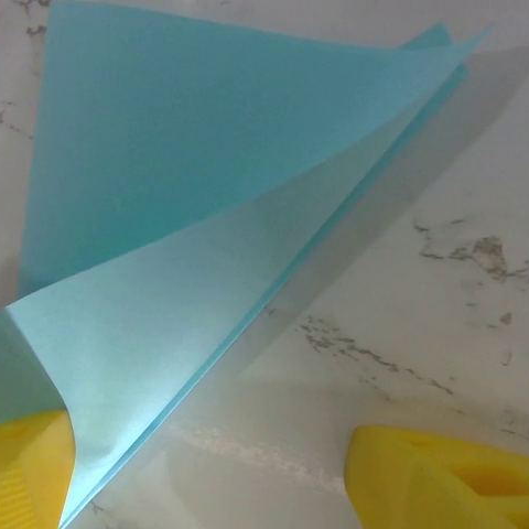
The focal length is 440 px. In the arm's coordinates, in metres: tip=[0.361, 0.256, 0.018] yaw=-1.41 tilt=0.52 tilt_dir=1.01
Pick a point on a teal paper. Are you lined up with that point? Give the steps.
Teal paper: pixel (205, 148)
Going straight down, the gripper lands at: (232, 420)
Gap right in the image ≈ -0.004 m
Gap up in the image ≈ 0.061 m
Image right, in the arm's axes = (cos(yaw), sin(yaw)) = (cos(-1.41), sin(-1.41)) = (0.160, -0.987)
Image up, in the arm's axes = (-sin(yaw), cos(yaw)) = (0.987, 0.160)
Move = gap right × image right + gap up × image up = -0.004 × (0.160, -0.987) + 0.061 × (0.987, 0.160) = (0.060, 0.014) m
Target = tip + move = (0.361, 0.256) + (0.060, 0.014) = (0.421, 0.270) m
Length of the move = √(0.060² + 0.014²) = 0.062 m
Lined up (within 0.02 m)? 0.062 ≥ 0.02, so no
